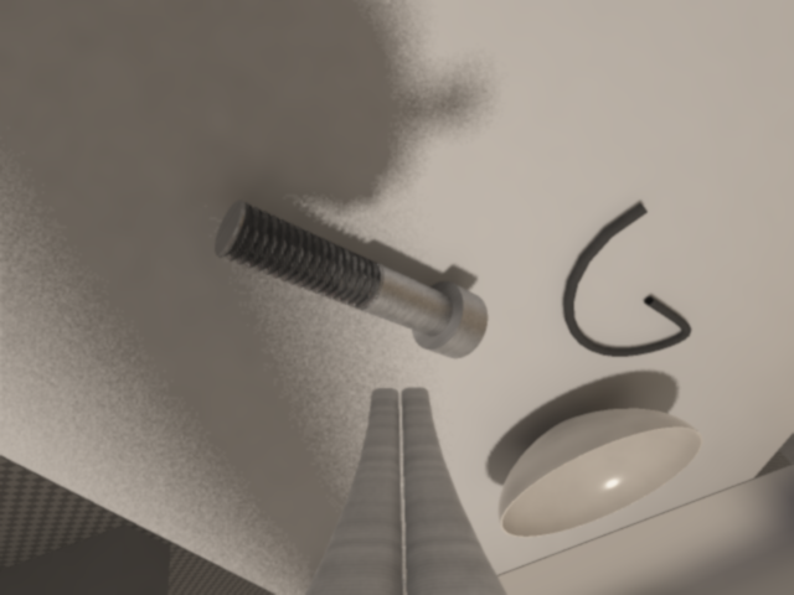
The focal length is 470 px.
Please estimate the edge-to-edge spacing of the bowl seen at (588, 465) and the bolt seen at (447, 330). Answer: 12.9cm
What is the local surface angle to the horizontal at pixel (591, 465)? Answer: 31°
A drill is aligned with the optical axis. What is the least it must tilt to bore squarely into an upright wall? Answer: 44°
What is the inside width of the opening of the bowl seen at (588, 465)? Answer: 15.0cm
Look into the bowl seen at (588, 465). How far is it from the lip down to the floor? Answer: 3.9cm
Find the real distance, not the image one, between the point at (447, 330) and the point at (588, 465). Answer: 27.3cm
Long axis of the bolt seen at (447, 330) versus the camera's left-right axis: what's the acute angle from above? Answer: 39°
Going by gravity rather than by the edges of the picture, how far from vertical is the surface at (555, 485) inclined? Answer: 56°
